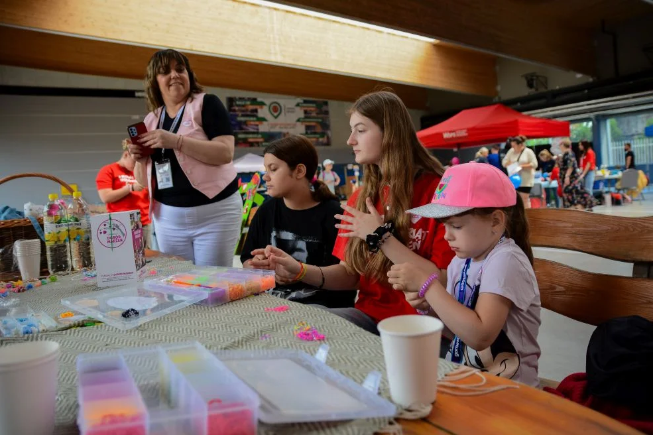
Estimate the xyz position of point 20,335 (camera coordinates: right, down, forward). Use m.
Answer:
(-0.63, 0.24, 0.94)

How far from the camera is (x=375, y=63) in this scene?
323 inches

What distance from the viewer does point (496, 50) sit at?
694 cm

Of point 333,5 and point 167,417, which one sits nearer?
point 167,417

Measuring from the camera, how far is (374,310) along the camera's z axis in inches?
56.3

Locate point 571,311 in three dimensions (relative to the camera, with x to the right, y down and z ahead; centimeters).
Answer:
(65, 25, 123)

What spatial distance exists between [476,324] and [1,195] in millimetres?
9418

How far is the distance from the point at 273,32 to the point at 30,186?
5308mm

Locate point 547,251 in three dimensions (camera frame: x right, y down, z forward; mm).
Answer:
(2523, 390, 5287)

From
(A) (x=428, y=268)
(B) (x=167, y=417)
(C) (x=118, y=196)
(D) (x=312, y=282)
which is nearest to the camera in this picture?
(B) (x=167, y=417)

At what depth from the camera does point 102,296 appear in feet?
3.86

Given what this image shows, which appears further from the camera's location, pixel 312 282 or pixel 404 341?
pixel 312 282

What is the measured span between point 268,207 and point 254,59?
537 cm

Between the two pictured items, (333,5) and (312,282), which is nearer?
(312,282)

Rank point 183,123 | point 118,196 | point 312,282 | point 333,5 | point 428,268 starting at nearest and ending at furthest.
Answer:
point 428,268 → point 312,282 → point 183,123 → point 118,196 → point 333,5

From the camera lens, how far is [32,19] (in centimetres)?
510

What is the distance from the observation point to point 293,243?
190 centimetres

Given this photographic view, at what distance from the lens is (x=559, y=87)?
11.1 metres

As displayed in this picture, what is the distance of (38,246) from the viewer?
5.50ft

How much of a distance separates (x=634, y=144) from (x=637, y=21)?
4440mm

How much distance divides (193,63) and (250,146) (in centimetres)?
288

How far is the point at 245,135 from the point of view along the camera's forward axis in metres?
11.4

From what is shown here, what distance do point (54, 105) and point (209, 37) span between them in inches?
165
